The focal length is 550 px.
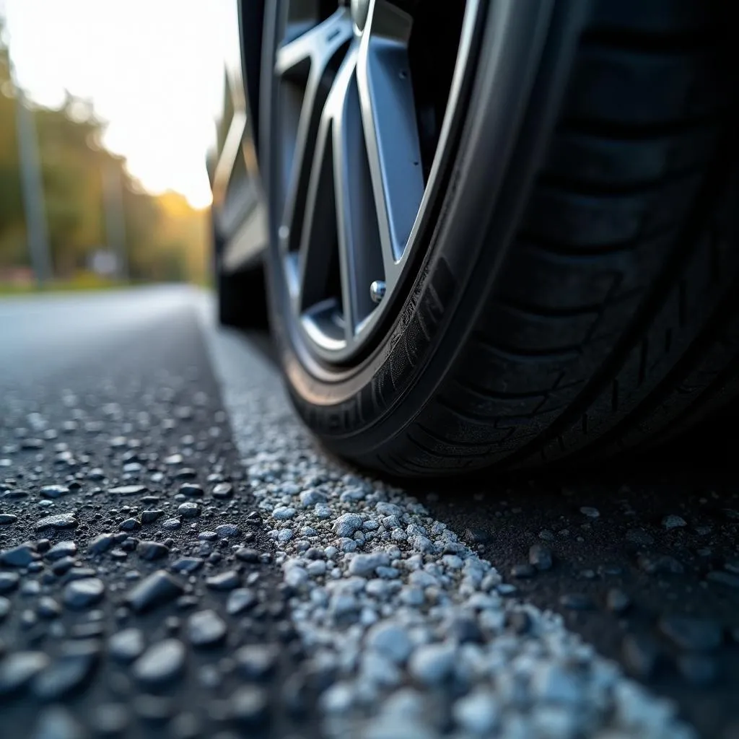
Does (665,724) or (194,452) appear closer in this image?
(665,724)

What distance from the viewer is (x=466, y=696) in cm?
61

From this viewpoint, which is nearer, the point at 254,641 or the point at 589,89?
the point at 589,89

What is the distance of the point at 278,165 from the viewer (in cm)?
167

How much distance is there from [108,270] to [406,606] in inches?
1187

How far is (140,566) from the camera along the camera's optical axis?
2.87 ft

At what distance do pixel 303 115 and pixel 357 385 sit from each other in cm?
79

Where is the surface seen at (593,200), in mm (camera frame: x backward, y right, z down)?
(-624, 256, -193)

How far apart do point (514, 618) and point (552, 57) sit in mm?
687

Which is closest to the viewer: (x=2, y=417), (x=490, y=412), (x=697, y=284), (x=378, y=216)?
(x=697, y=284)

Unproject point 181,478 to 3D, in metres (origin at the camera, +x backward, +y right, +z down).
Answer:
(-1.26, -0.43, 0.25)

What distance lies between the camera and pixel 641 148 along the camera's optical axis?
0.60 m

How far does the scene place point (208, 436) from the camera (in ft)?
5.36

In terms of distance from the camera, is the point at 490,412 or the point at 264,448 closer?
the point at 490,412

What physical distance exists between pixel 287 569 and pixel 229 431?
88cm

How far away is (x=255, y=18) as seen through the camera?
172 cm

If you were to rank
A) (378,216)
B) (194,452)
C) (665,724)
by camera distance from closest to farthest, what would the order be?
(665,724)
(378,216)
(194,452)

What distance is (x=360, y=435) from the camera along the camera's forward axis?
1.10 m

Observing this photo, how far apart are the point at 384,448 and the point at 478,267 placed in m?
0.45

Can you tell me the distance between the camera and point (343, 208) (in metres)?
1.23

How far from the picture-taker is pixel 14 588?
32.0 inches

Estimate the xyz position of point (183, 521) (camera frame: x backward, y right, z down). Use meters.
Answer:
(-1.03, -0.35, 0.29)

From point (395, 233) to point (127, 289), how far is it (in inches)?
1018
